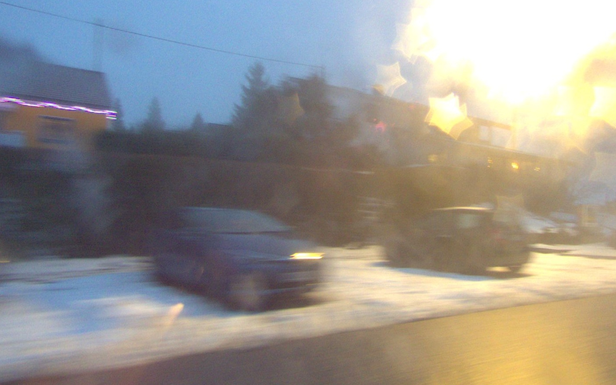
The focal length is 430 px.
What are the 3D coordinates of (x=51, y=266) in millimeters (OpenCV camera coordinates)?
(-5215, 1441, 8617)

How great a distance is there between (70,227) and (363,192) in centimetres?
812

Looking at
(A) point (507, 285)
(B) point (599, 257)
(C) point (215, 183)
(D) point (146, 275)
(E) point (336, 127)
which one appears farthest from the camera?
(E) point (336, 127)

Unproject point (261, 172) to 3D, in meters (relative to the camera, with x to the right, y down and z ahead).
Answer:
(-1.28, -0.54, 11.92)

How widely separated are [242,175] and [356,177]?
368 centimetres

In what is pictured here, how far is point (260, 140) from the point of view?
13.2 metres

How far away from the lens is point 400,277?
8.25 metres

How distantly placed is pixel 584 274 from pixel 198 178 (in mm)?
8862

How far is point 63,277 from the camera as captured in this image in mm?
7975

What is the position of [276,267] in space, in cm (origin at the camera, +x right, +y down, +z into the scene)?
(-44, 99, 593)

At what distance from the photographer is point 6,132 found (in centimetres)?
1953

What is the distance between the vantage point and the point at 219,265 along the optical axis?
6112 millimetres

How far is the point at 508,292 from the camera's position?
7.00 meters

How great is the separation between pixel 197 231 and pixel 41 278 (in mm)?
3610

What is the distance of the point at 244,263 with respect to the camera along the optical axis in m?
5.78

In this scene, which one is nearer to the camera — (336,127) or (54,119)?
(336,127)

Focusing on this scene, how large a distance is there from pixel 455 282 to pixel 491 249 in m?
1.78

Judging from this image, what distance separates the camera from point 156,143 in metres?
11.4

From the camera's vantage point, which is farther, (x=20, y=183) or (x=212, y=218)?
(x=20, y=183)

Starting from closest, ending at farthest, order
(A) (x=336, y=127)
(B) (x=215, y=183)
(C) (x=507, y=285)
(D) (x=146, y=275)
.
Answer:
(C) (x=507, y=285)
(D) (x=146, y=275)
(B) (x=215, y=183)
(A) (x=336, y=127)

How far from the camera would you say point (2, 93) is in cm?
2065

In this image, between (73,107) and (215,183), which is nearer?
(215,183)

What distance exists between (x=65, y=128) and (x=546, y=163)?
115 ft
